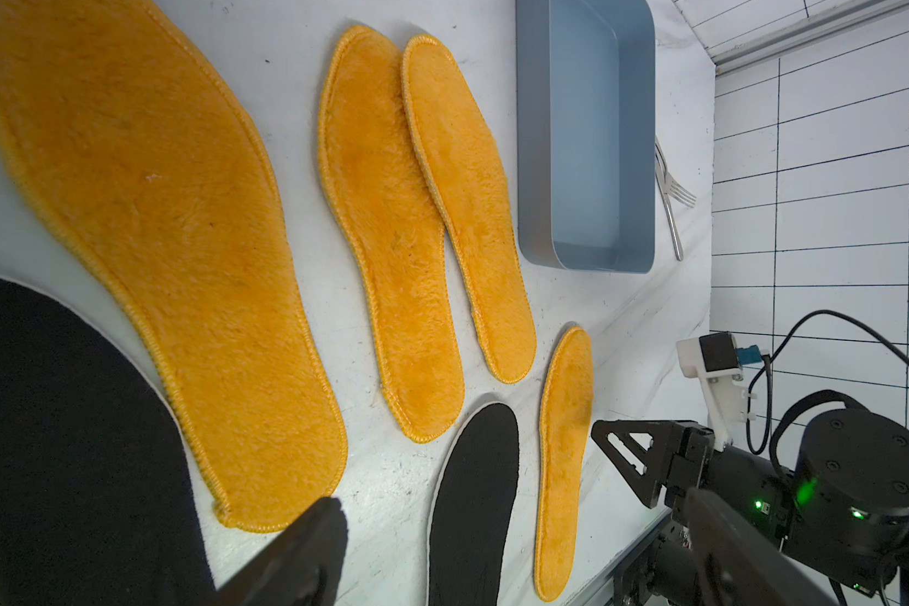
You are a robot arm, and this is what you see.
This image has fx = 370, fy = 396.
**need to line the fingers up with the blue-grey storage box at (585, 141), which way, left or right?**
Right

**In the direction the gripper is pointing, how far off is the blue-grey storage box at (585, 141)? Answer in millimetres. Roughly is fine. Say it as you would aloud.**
Three hundred fifty-three millimetres

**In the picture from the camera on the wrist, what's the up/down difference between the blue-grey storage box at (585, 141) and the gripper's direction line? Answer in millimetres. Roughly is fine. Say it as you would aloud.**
Up by fifty-one millimetres

